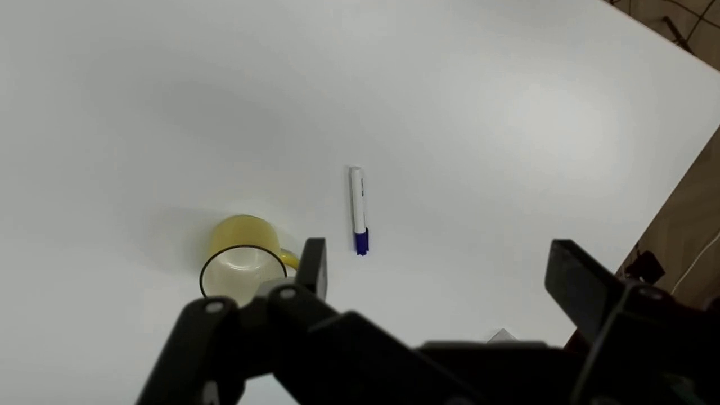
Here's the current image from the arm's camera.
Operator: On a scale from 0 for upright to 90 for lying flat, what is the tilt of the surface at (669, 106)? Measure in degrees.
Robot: about 90°
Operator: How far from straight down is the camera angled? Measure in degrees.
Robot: about 30°
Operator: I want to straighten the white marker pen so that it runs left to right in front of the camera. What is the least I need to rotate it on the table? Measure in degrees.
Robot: about 88°
